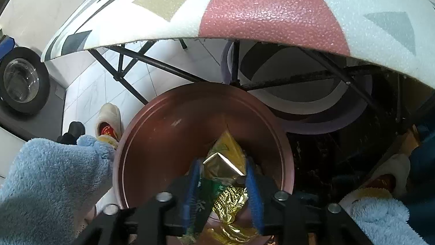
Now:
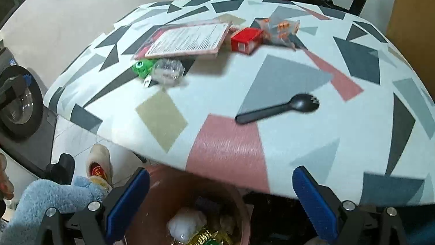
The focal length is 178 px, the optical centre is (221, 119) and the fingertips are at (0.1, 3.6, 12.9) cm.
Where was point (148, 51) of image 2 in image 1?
out of view
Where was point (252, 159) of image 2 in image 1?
[307, 4]
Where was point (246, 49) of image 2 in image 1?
out of view
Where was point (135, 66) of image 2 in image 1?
out of view
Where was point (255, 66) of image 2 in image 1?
out of view
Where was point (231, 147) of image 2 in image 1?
out of view
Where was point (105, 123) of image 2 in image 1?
[96, 28]
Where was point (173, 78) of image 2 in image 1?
out of view
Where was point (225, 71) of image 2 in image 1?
out of view
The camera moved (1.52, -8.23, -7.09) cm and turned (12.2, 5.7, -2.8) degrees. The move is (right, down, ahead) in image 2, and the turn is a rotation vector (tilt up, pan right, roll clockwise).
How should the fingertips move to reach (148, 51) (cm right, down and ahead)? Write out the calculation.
Match in image 1: out of view, so can't triangulate
Depth ≈ 27.0 cm
Right of the camera ≈ -12.6 cm
Down from the camera ≈ -11.5 cm
Offset = (right, down, depth) − fingertips = (-12.6, -11.5, 27.0) − (0.1, 3.6, 12.9) = (-12.7, -15.1, 14.1) cm
Between the fingers? no
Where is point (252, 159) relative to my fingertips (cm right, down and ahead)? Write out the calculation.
Match in image 1: (307, 4)
Lens distortion: too large to triangulate
Depth ≈ 16.4 cm
Right of the camera = (x − centre x) × depth / focal length = (252 − 221) × 16.4 / 178 = 2.9 cm
Down from the camera = (y − centre y) × depth / focal length = (159 − 119) × 16.4 / 178 = 3.7 cm
Offset = (right, down, depth) − fingertips = (2.9, 3.7, 16.4) − (0.1, 3.6, 12.9) = (2.8, 0.1, 3.5) cm
Between the fingers? no
